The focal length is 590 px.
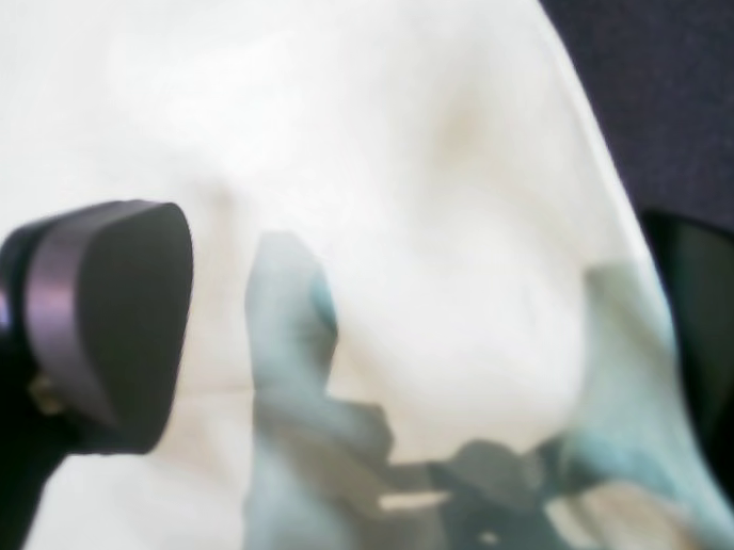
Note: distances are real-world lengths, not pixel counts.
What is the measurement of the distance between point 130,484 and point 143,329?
9.8cm

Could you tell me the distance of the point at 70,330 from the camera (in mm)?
65

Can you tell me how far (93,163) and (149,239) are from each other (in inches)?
2.83

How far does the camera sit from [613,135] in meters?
0.10

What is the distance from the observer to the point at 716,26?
3.91 inches

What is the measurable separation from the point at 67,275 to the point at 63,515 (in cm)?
15.3

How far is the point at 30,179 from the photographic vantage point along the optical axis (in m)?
0.15

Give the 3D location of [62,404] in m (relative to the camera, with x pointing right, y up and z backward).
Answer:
(-0.036, -0.015, -0.071)

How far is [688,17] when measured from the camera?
0.10 metres

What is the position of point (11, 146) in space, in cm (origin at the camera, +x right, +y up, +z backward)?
(-8.8, 3.2, -15.0)

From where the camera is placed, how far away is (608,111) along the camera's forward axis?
0.11 m

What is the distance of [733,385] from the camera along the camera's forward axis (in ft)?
0.21

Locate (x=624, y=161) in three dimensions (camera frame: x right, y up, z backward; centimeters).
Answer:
(4.4, 1.9, -9.8)

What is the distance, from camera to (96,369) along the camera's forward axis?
0.223 feet

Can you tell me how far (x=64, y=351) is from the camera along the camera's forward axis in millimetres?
66

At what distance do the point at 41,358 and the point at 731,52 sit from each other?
114 millimetres

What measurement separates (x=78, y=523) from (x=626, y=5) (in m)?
0.20

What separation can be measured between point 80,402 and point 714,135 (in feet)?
0.35
